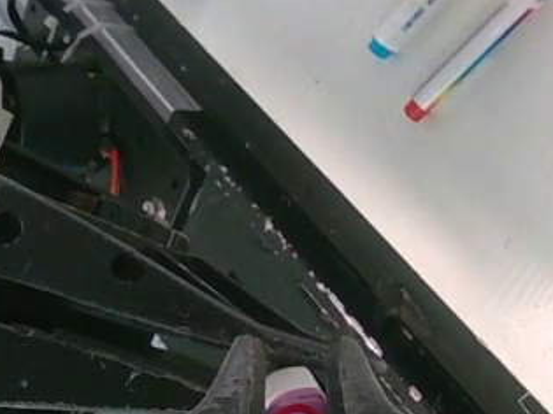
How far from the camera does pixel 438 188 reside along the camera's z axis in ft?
1.010

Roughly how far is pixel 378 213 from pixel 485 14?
0.307ft

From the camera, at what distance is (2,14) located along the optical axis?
540mm

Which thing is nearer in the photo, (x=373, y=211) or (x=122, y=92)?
(x=373, y=211)

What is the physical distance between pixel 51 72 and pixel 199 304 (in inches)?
11.06

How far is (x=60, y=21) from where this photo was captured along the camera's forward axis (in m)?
0.474

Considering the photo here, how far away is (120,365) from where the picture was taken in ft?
0.646

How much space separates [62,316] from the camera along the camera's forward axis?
0.197m

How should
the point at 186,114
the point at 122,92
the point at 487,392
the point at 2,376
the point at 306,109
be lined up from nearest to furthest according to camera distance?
the point at 2,376
the point at 487,392
the point at 306,109
the point at 186,114
the point at 122,92

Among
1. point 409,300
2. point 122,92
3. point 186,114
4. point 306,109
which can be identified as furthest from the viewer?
point 122,92

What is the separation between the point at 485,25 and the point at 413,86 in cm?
4.1

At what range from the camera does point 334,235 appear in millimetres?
350

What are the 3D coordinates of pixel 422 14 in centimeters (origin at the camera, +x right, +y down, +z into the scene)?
(5.8, -7.6, 30.5)

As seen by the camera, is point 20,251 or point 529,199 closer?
point 20,251

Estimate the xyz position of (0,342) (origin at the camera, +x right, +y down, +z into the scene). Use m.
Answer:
(-0.066, 0.033, 0.183)

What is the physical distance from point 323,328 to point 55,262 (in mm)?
190

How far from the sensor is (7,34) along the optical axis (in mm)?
521

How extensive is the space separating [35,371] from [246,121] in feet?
0.711

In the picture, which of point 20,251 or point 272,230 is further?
point 272,230

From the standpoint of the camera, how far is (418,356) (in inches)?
12.69

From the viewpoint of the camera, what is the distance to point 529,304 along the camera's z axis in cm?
28.2

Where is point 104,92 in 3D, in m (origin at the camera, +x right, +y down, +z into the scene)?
(-0.100, -0.066, 0.454)

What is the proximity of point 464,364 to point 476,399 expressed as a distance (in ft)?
0.050
